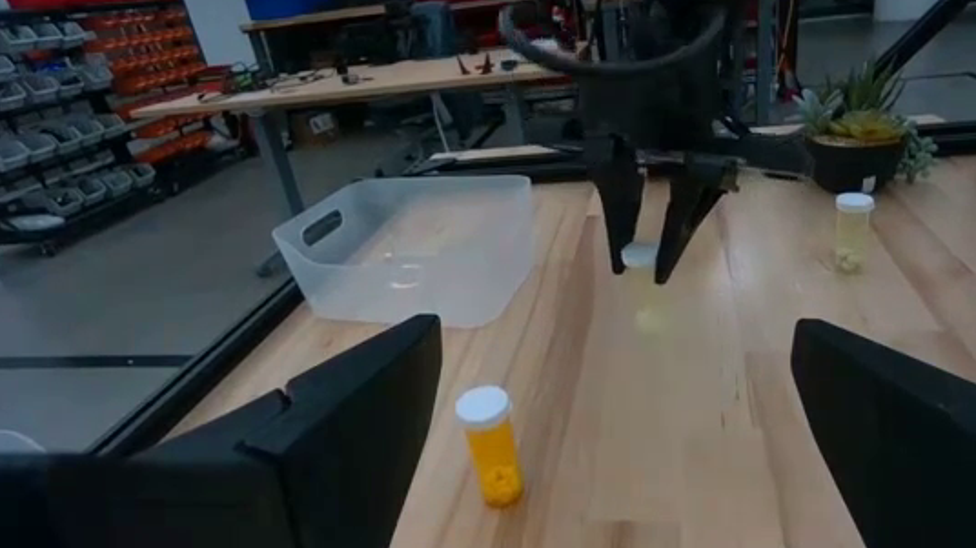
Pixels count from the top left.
from the fingertips, is the bottle seen at 485,403 under 10 centimetres away

No

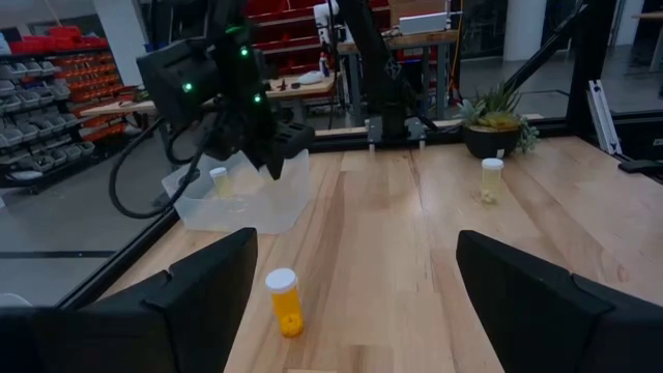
from the fingertips, is the bottle seen at 282,278 under 8 centimetres away

No

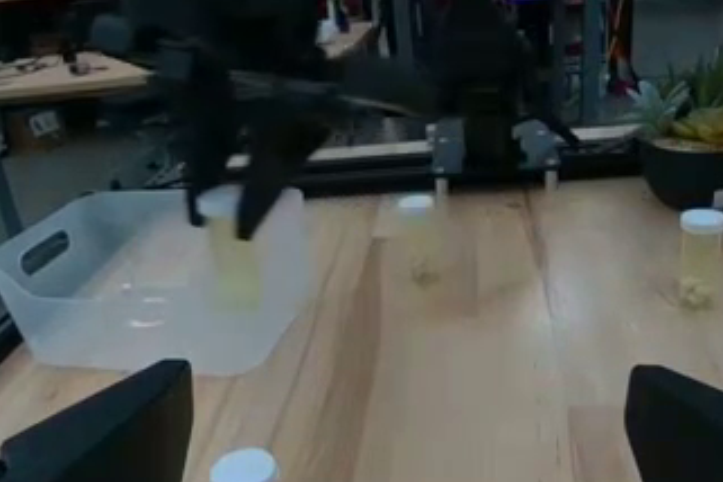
from the fingertips, is the bottle seen at 246,471 under 7.8 centimetres away

No

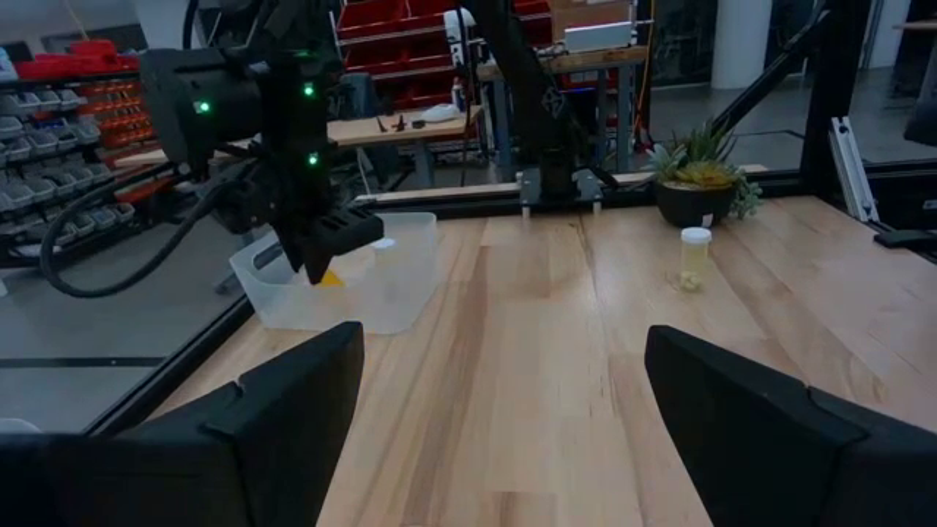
from the fingertips, is the bottle seen at 694,236 under 19 centimetres away

No

